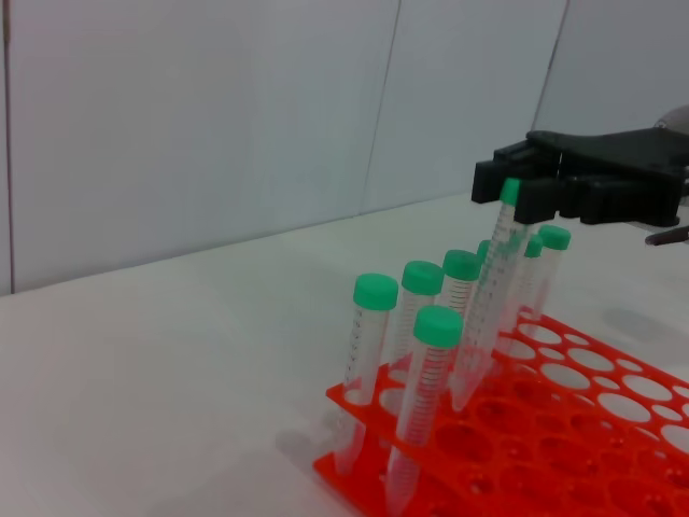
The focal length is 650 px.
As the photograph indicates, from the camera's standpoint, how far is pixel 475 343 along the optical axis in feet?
1.098

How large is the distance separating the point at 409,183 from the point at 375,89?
0.157 m

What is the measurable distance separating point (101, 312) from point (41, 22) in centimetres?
20.0

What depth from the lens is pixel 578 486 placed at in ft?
1.009

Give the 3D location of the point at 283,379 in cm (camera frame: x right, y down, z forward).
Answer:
(-3.6, 8.0, 44.1)

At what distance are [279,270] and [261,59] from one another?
18.6 centimetres

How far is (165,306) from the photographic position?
50.2cm

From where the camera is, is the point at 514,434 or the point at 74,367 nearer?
the point at 514,434

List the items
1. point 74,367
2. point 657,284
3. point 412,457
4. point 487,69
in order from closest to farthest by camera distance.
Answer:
1. point 412,457
2. point 74,367
3. point 657,284
4. point 487,69

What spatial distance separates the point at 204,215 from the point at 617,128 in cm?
62.7

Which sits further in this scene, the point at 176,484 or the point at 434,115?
the point at 434,115

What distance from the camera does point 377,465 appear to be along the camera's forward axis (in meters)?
0.354

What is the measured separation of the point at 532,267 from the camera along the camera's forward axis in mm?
419

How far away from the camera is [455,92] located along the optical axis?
2.668ft

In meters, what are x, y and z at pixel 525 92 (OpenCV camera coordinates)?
(0.268, -0.241, 0.940)

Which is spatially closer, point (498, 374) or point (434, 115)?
point (498, 374)

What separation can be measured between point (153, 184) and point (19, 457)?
0.862ft

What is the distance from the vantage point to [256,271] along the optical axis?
58.5cm

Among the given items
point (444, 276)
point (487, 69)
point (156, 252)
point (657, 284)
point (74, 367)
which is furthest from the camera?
point (487, 69)

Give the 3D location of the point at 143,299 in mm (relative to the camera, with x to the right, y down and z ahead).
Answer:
(-148, 30, 505)

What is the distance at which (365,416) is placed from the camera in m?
0.327

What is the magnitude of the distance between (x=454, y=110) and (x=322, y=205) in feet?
0.779

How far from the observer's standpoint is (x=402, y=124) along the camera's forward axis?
759mm
